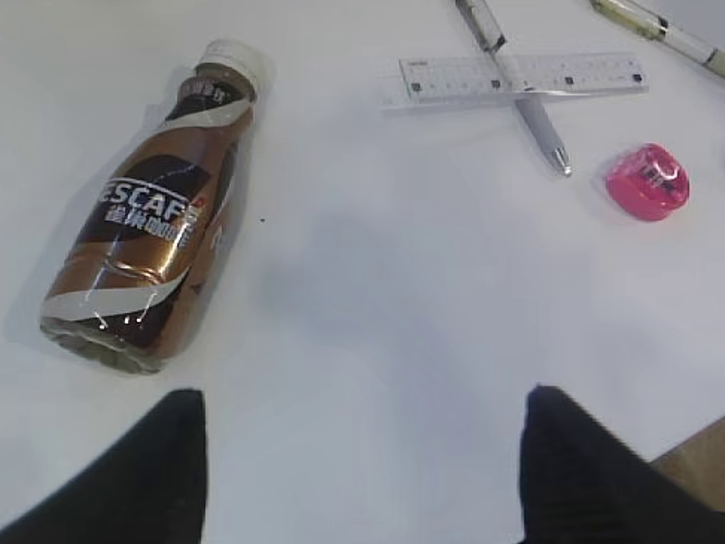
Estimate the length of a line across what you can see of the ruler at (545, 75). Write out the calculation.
Real span ≈ 16.5 cm
Edge pixels: (380, 85), (642, 70)
Apparent span = √((642 - 380)² + (85 - 70)²) = 262 px
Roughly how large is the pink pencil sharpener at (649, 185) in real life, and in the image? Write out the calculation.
Real span ≈ 4.0 cm
Edge pixels: (625, 157), (672, 211)
Apparent span = √((672 - 625)² + (211 - 157)²) = 72 px
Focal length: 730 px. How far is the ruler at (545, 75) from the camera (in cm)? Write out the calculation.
Distance = focal length × real span / apparent span = 730 × 16.5 / 262 = 46.0 cm
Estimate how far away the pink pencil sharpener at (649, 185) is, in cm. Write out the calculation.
Distance = focal length × real span / apparent span = 730 × 4.0 / 72 = 40.6 cm
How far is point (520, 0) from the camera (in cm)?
45.8
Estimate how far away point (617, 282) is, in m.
0.397
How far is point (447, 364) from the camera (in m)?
0.366
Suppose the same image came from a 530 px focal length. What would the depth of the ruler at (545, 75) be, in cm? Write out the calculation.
Distance = focal length × real span / apparent span = 530 × 16.5 / 262 = 33.4 cm
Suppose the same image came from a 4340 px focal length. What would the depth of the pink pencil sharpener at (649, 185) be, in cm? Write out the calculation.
Distance = focal length × real span / apparent span = 4340 × 4.0 / 72 = 241.1 cm
